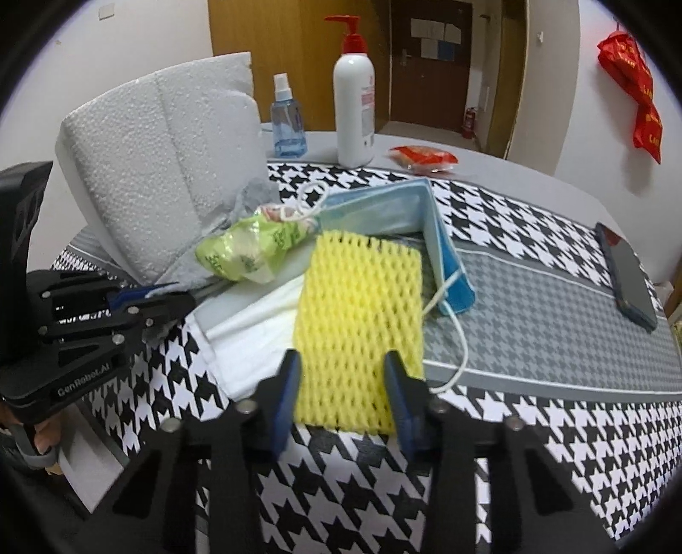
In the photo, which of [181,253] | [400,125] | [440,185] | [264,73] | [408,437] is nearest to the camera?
[408,437]

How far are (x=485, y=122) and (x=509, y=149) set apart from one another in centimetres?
106.4

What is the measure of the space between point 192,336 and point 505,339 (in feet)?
0.670

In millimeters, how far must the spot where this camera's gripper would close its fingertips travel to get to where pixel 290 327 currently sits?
36

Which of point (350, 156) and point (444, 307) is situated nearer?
point (444, 307)

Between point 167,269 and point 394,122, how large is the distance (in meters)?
3.791

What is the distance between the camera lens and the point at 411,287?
0.134 metres

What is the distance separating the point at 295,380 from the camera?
10.4 cm

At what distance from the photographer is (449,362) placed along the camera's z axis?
13.6 centimetres

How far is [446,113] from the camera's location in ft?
9.028

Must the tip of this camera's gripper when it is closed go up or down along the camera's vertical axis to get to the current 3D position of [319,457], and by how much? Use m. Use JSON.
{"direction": "down", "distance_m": 0.044}

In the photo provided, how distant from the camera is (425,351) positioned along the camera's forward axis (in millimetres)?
141

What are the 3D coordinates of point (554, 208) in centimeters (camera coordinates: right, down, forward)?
(28.5, -10.9, 25.0)

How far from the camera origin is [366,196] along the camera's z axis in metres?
0.166

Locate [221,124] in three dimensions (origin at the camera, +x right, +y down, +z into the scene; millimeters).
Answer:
(-104, -144, 176)

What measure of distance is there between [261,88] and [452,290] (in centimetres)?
154.0

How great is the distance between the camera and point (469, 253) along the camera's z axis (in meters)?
0.192

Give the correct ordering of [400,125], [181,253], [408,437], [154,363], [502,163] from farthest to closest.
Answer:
[400,125]
[502,163]
[181,253]
[154,363]
[408,437]

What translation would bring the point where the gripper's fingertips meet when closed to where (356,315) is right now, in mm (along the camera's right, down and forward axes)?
(7, -24, 0)

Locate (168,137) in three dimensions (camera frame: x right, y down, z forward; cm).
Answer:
(-12.6, -11.1, 13.4)

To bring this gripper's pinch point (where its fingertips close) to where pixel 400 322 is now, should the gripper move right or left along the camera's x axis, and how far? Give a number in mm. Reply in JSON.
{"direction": "right", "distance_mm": 28}

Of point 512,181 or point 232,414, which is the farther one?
point 512,181

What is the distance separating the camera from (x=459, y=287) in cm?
14.7

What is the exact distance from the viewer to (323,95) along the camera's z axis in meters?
1.241

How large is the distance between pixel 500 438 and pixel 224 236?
16.0cm

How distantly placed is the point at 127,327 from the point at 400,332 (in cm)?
14.0
